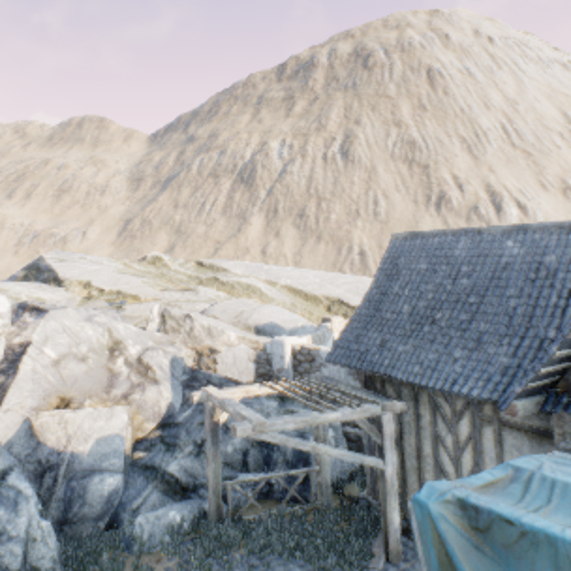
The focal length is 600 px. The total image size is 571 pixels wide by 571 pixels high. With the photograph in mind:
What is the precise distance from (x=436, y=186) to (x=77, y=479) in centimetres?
6196

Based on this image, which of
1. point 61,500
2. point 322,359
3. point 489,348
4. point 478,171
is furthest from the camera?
point 478,171

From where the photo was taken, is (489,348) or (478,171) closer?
(489,348)

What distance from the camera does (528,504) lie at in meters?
7.93

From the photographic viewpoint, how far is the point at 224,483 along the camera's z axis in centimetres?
1428

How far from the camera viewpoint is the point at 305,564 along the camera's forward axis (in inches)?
505

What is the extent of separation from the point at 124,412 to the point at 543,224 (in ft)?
36.6

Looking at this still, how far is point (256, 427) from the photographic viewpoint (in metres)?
11.4

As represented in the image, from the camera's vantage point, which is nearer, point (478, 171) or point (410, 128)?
point (478, 171)

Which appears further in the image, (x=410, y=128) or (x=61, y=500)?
(x=410, y=128)

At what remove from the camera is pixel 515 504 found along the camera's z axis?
25.9 feet

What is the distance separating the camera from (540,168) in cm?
7245

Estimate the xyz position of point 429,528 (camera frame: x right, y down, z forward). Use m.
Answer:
(1.66, 2.81, 7.84)

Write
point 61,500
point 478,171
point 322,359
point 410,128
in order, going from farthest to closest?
point 410,128 → point 478,171 → point 322,359 → point 61,500

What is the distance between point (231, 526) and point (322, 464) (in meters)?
2.63

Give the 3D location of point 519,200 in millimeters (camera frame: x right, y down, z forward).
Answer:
(24894, -9620, 66336)

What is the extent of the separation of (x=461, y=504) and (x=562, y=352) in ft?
10.9

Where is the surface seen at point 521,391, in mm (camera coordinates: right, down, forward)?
(3669, 1578, 10219)

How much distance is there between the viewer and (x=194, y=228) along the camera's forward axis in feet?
249

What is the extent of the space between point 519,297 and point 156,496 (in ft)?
30.9

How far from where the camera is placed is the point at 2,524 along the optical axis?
1185cm

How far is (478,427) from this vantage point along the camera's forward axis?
1223 cm

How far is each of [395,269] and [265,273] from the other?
690 inches
